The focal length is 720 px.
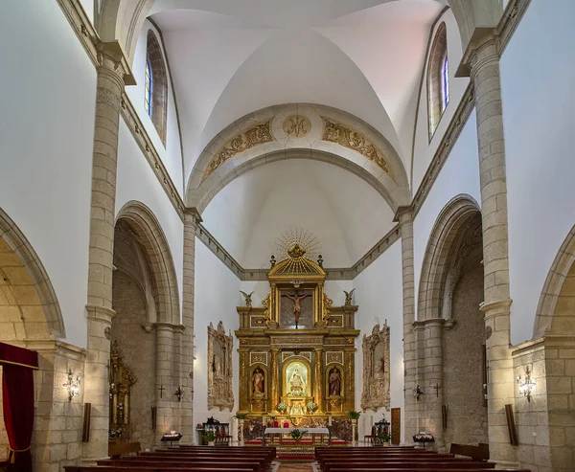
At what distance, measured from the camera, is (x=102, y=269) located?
12.5 metres

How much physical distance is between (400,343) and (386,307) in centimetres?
238

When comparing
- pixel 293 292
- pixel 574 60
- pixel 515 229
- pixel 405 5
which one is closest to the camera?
pixel 574 60

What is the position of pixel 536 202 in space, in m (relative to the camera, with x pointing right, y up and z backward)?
(3.59, 0.48, -10.38)

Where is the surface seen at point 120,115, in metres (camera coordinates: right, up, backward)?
(-3.23, 2.33, -13.91)

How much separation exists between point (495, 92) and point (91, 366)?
8286mm

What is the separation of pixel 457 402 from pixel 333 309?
37.1 feet

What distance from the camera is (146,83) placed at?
17.7 meters

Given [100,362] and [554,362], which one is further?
[100,362]

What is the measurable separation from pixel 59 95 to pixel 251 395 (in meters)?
19.5

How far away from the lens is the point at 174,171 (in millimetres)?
20266

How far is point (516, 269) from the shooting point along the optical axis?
1131 cm

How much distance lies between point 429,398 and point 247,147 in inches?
387

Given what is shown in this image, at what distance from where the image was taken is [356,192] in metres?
26.7

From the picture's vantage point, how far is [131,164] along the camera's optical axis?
15.1 meters

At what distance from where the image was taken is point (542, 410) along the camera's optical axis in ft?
33.0

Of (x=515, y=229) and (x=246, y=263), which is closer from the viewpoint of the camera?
(x=515, y=229)

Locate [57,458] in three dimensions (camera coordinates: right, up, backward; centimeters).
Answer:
(-339, -327, -1059)

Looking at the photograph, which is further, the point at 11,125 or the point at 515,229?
the point at 515,229

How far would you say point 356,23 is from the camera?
18234 mm

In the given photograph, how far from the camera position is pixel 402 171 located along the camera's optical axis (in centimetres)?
2188

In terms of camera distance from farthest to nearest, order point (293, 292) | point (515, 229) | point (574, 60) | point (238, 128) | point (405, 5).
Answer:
point (293, 292)
point (238, 128)
point (405, 5)
point (515, 229)
point (574, 60)

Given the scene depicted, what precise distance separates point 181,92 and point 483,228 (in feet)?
35.1
